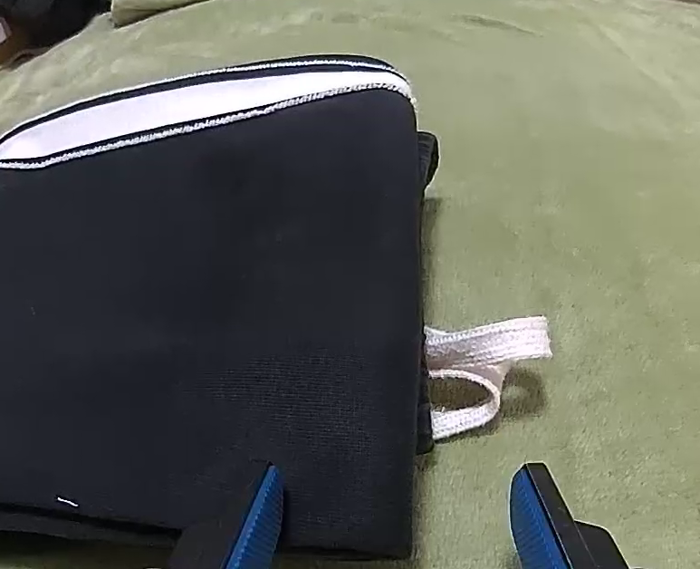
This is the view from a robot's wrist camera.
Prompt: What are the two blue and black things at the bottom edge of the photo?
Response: Gripper fingers

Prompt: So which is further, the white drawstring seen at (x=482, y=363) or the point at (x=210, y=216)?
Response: The point at (x=210, y=216).

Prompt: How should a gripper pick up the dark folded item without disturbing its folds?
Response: Grip all layers together, lift gently

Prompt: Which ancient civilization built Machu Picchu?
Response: The Inca

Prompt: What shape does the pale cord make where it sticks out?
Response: A loop

